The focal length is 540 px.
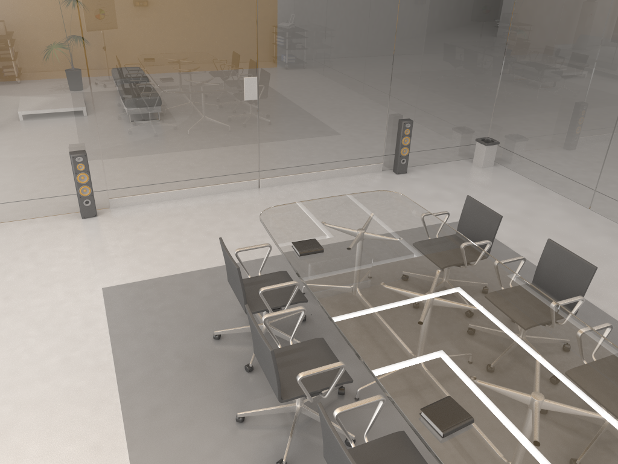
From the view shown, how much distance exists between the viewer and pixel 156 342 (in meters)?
3.92

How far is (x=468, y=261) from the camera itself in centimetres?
368

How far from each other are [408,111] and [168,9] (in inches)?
125

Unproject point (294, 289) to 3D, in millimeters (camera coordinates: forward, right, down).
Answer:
(3570, -99, 384)

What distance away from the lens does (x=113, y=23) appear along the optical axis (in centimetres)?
506

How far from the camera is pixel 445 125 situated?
7.19 metres

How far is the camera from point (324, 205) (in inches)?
173

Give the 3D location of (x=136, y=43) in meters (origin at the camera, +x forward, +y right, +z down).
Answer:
(5.22, -1.69, -1.83)

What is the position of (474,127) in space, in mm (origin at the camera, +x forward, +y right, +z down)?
(7402, 2291, -1448)

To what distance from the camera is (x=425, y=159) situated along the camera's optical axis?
24.0 ft

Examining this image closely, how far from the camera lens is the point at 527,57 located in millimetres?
6718

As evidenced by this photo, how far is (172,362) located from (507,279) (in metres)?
2.34

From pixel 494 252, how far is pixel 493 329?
7.87ft

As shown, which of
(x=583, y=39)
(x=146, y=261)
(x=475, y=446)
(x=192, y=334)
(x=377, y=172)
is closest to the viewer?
(x=475, y=446)

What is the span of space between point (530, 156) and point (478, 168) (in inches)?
26.7

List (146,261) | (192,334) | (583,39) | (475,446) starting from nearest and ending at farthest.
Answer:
(475,446), (192,334), (146,261), (583,39)

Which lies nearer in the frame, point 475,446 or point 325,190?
point 475,446

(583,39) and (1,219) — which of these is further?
(583,39)

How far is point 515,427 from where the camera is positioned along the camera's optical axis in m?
2.41

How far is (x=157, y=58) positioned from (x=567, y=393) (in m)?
4.65

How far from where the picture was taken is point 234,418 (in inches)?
131

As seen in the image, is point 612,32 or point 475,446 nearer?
point 475,446

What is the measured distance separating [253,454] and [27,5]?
168 inches
